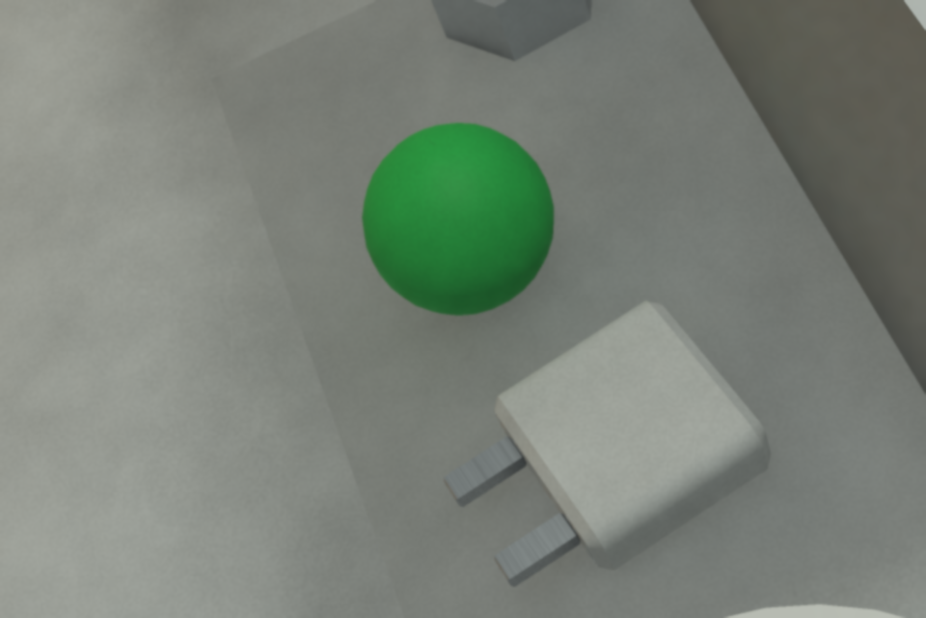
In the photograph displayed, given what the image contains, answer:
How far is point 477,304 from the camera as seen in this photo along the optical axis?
347 mm

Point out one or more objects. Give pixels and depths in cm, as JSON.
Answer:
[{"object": "ball", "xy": [458, 218], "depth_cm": 33.5}]

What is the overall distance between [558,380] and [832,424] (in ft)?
0.186

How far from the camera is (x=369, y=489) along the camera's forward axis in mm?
350

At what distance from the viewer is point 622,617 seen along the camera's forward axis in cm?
31.8

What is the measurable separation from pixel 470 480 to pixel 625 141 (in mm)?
99

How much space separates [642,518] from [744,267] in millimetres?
71

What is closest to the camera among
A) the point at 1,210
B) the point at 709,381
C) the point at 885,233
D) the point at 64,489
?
the point at 885,233

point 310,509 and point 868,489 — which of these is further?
point 310,509

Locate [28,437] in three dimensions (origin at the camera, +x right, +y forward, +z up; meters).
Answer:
(-0.105, 0.385, -0.031)

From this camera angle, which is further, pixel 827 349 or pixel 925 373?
pixel 827 349

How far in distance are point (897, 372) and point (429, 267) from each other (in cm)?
10.0

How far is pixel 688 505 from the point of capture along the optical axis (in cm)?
31.6

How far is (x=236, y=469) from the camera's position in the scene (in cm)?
36.3

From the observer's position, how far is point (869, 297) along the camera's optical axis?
1.113ft

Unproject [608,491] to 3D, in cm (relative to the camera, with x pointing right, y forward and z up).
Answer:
(2.9, 31.4, -3.6)

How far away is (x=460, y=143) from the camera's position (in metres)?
0.341

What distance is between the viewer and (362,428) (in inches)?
14.13
